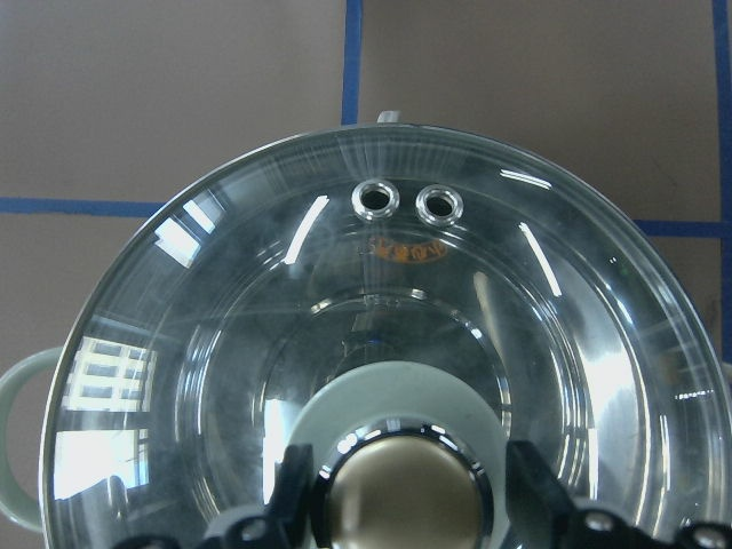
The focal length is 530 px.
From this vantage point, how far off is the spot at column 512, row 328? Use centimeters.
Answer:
21.2 cm
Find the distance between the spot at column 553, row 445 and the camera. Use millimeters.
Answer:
210 mm
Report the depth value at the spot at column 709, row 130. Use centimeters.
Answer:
33.4 cm
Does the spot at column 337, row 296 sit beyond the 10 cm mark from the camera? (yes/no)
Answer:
yes
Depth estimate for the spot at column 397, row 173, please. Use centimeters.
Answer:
20.0 cm
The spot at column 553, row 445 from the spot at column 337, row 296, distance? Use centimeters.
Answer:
10.4 cm
